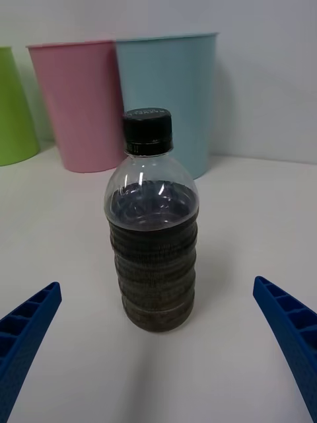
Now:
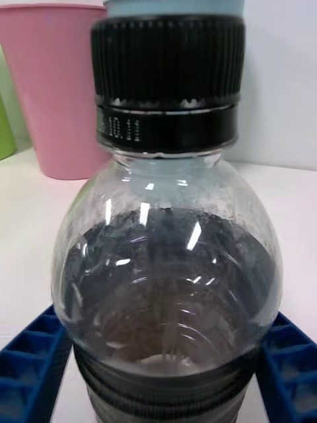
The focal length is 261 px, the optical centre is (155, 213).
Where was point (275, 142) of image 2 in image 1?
[251, 138]
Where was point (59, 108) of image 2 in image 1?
[80, 117]
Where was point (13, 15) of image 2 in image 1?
[47, 52]
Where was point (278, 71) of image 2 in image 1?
[249, 82]
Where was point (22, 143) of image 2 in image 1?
[44, 144]
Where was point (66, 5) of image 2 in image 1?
[85, 43]
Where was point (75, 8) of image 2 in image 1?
[92, 44]
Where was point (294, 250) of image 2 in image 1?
[253, 218]
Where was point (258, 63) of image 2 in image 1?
[234, 76]
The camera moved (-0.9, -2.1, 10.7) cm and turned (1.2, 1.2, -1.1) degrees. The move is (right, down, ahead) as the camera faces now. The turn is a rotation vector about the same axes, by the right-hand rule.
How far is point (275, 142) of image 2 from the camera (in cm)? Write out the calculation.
Match in image 1: (251, 138)
Lens distortion: small
Without the rotation = (251, 138) rotated by (-1.2, -1.2, 1.1) degrees = (246, 146)
Shift in x = 246 - 275 = -29 px
Pixels from centre = 246 - 155 = 91 px
Depth = (focal length * move right - pixels from centre * move ahead) / shift = (261 * (-0.9) - 91 * 10.7) / (-29) = (-234.9 - 973.7) / (-29) = -1208.6 / (-29) = 41.7 cm
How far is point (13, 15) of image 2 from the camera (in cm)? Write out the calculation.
Match in image 1: (47, 52)
Lens distortion: too large to triangulate
Estimated depth: about 29.1 cm
